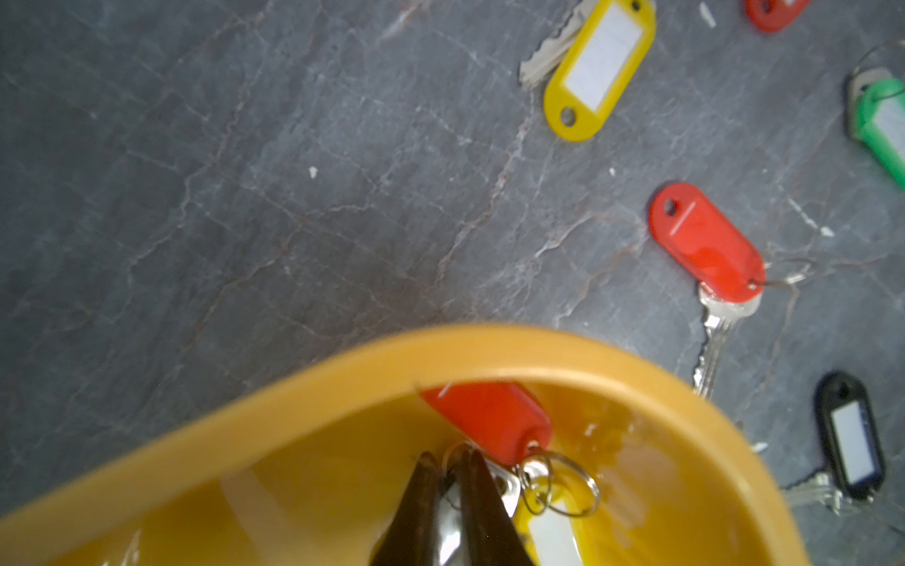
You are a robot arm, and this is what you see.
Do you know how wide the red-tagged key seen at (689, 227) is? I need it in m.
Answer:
approx. 0.02 m
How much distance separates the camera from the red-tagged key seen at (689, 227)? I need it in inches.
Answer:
approx. 4 in
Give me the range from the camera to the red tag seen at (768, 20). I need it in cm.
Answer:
approx. 11 cm
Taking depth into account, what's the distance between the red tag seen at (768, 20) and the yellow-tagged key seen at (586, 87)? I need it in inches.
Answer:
approx. 3 in
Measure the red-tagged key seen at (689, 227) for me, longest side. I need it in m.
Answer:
approx. 0.05 m
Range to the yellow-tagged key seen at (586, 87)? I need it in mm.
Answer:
approx. 103 mm
